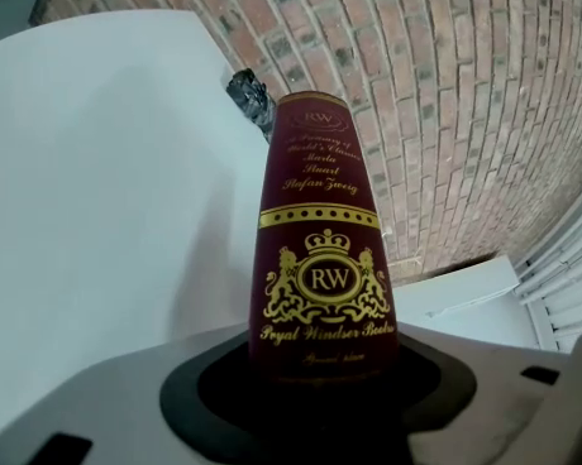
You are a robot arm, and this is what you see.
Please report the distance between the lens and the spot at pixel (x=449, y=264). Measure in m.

approx. 1.209 meters

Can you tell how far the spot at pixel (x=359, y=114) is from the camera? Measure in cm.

approx. 41.5 centimeters

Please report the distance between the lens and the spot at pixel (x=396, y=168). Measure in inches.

approx. 21.3 inches

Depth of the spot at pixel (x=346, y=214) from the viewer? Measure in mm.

approx. 80 millimeters

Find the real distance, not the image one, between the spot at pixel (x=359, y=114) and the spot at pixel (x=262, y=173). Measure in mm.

approx. 304 millimeters

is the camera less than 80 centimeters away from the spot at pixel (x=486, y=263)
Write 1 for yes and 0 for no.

0

